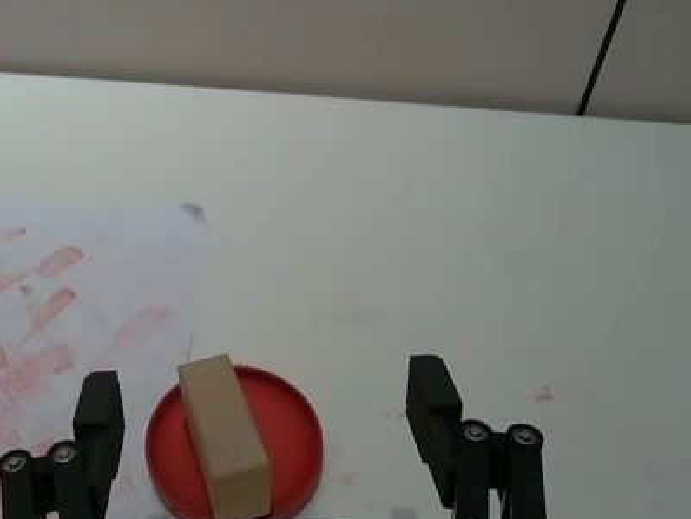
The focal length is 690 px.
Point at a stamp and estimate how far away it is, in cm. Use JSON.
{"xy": [219, 441], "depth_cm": 20.5}
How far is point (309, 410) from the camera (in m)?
0.252
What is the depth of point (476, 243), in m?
0.345
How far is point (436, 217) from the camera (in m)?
0.358
